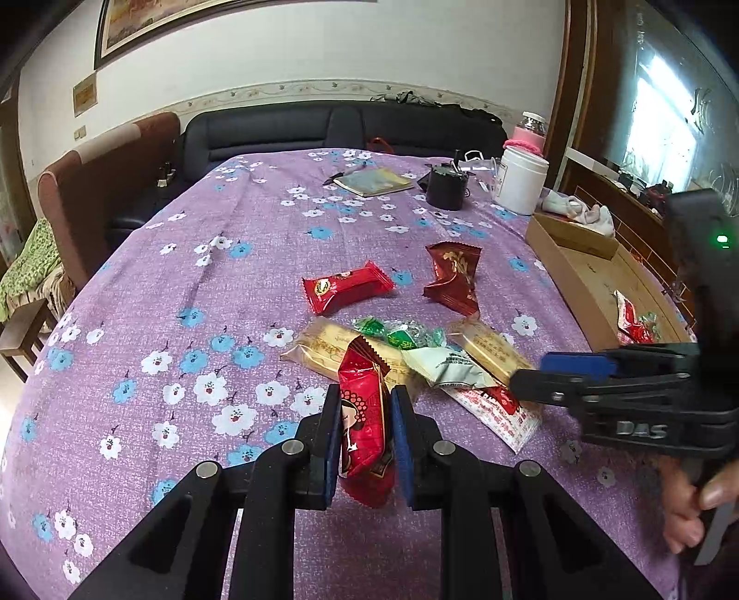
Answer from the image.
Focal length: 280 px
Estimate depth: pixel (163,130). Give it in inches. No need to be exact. 40 inches
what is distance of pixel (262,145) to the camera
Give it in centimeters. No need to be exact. 117 centimeters
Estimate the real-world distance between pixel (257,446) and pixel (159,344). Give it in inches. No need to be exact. 5 inches
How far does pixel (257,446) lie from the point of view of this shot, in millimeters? 140 millimeters
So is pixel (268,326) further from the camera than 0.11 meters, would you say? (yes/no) Yes
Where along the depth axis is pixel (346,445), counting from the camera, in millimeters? 97 millimeters
